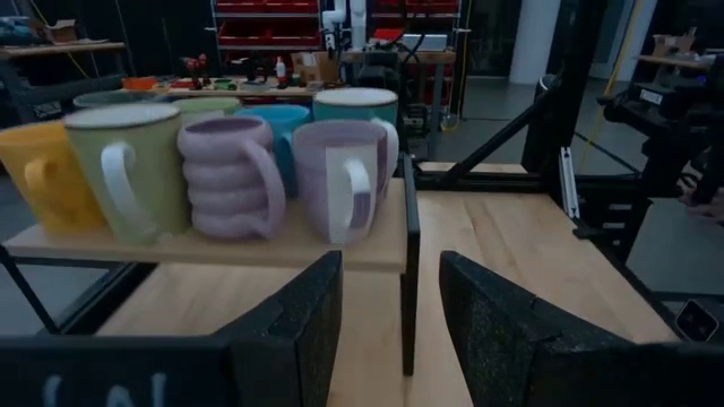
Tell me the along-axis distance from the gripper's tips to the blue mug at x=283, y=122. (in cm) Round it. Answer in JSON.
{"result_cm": 30}

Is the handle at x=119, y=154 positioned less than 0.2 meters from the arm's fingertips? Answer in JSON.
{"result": false}

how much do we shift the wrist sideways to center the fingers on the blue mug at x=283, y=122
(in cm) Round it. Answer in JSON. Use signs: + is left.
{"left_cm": 10}

